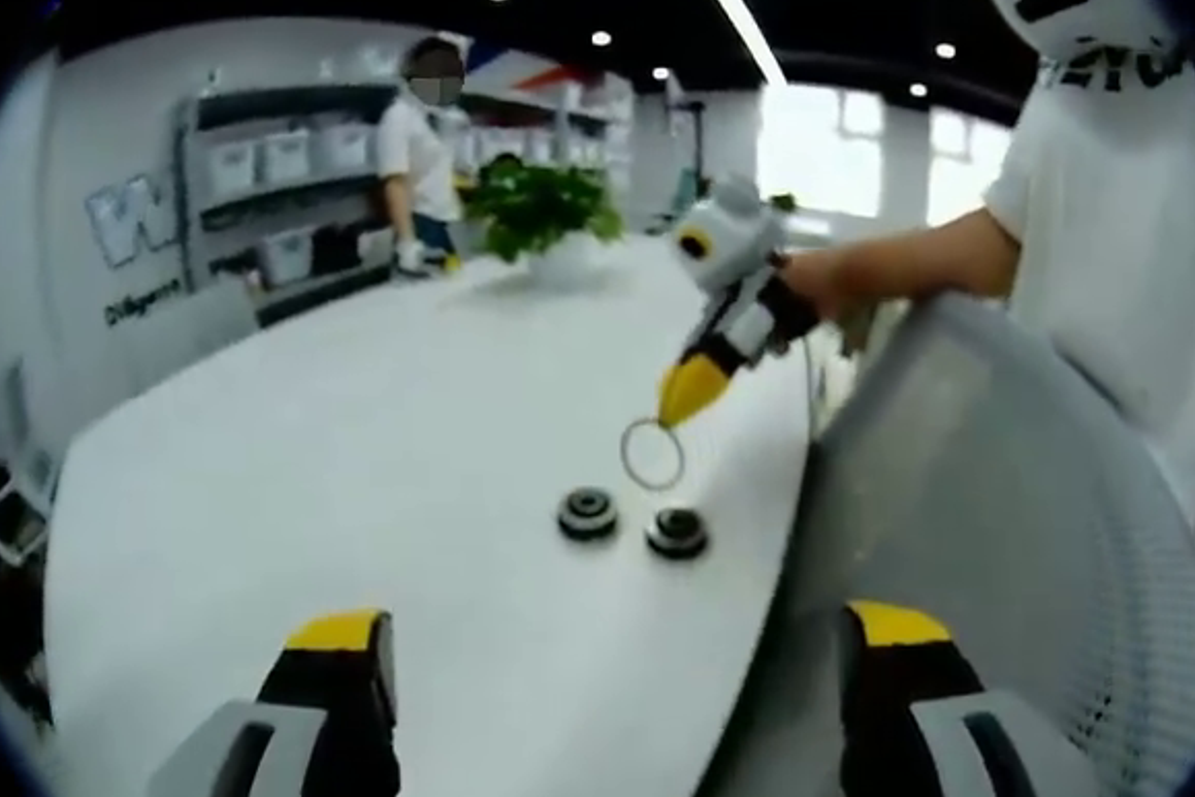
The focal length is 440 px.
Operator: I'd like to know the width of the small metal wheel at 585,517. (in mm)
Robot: The small metal wheel at 585,517 measures 39 mm across.
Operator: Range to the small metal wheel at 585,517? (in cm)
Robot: Relative to the camera, the small metal wheel at 585,517 sits at a depth of 29.1 cm.
